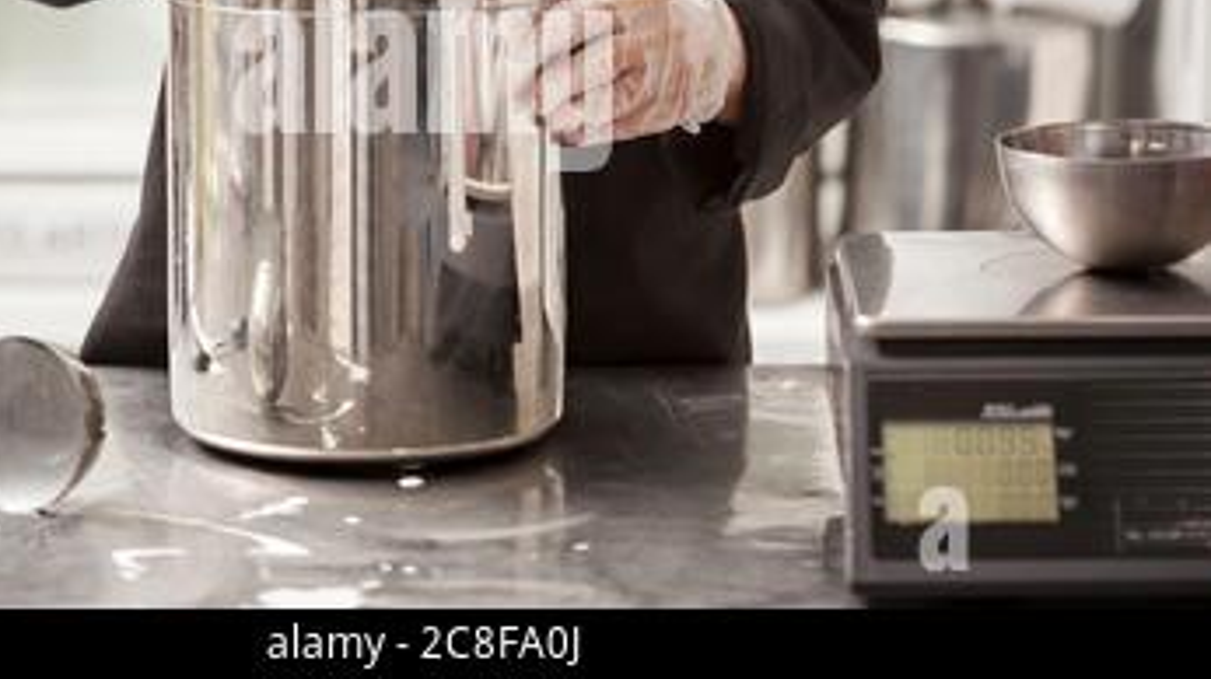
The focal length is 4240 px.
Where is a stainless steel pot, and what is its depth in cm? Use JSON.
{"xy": [362, 197], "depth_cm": 194.1}
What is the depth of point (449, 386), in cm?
197.6
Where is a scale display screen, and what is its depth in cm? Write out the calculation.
Position in the image: (971, 474)
Edge pixels: (883, 470), (1055, 474)
Size in the image = sqrt((1055 - 883)**2 + (474 - 470)**2) = 172 px
Actual size ~ 7.5 cm
Depth = focal length * actual size / size in the image = 4240 * 7.5 / 172 = 184.9 cm
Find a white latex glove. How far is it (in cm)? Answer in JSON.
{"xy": [631, 47], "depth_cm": 200.2}
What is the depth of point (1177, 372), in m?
1.840
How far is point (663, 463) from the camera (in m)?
2.027
